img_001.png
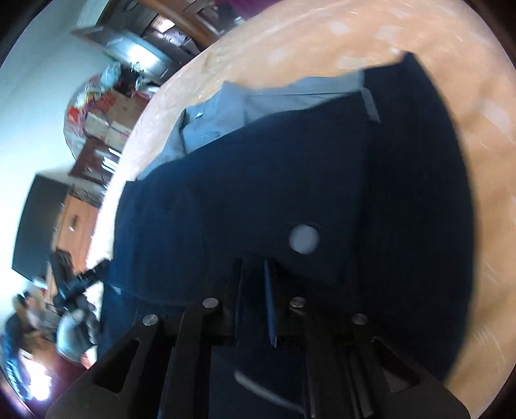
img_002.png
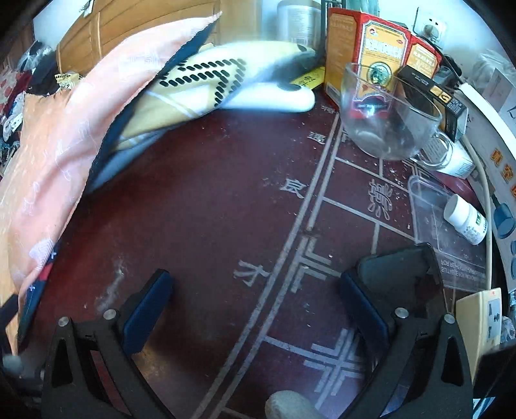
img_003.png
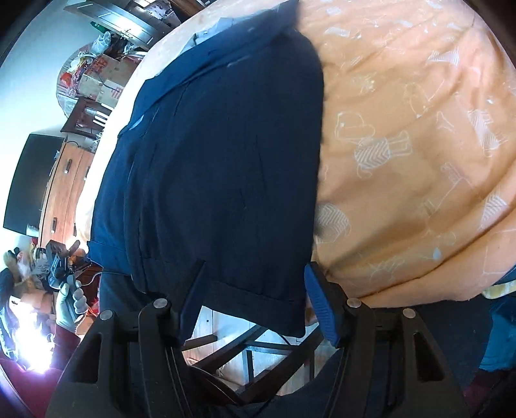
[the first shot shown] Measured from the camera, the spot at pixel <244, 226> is six inches away.
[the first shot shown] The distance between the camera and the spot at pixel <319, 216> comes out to five inches.
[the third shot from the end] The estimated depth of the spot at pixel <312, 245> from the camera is five inches.
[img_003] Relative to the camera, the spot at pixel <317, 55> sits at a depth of six inches.
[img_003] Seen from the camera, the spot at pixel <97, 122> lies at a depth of fifty inches.
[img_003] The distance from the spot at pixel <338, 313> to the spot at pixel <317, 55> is ten inches.
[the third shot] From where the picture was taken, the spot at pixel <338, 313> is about three inches away.
